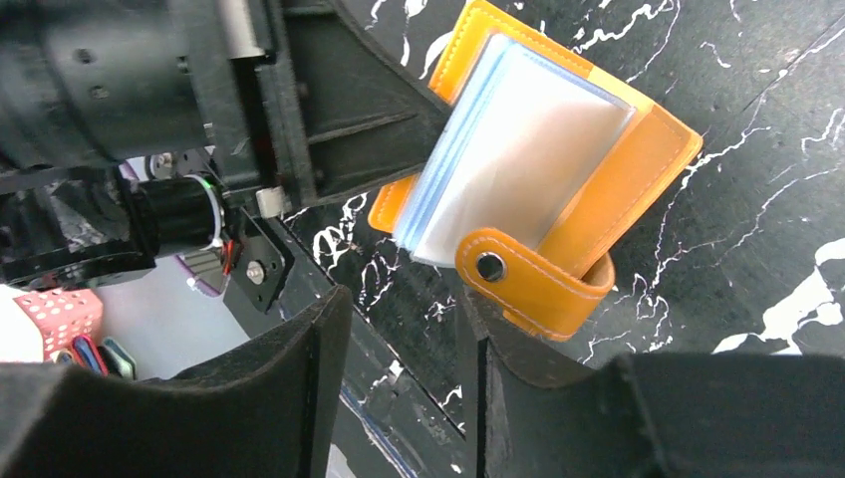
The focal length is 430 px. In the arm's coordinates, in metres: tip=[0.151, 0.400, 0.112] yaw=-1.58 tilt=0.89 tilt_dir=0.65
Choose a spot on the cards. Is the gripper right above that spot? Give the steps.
Cards: at (518, 148)
Spot straight below the gripper: (459, 269)
Gap right in the image: about 0.023 m
Gap up in the image: about 0.049 m
Image right, in the arm's axes = (cos(yaw), sin(yaw)) = (cos(-1.58), sin(-1.58)) = (-0.009, -1.000)
Image up, in the arm's axes = (-sin(yaw), cos(yaw)) = (1.000, -0.009)
Move = gap right * image right + gap up * image up = 0.023 * (-0.009, -1.000) + 0.049 * (1.000, -0.009) = (0.049, -0.023) m
New position = tip + move = (0.151, 0.400) + (0.049, -0.023) = (0.200, 0.377) m
Distance to move = sqrt(0.049^2 + (-0.023)^2) = 0.054 m
Lined up (within 0.02 m)? 0.054 >= 0.02, so no
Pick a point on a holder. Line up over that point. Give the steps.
Holder: at (643, 164)
Spot straight below the gripper: (459, 269)
Gap right in the image: about 0.062 m
Gap up in the image: about 0.044 m
Image right, in the arm's axes = (cos(yaw), sin(yaw)) = (cos(-1.58), sin(-1.58)) = (-0.009, -1.000)
Image up, in the arm's axes = (-sin(yaw), cos(yaw)) = (1.000, -0.009)
Move = gap right * image right + gap up * image up = 0.062 * (-0.009, -1.000) + 0.044 * (1.000, -0.009) = (0.043, -0.062) m
New position = tip + move = (0.151, 0.400) + (0.043, -0.062) = (0.194, 0.338) m
Distance to move = sqrt(0.043^2 + (-0.062)^2) = 0.075 m
Already lined up (within 0.02 m)? 0.075 >= 0.02, so no
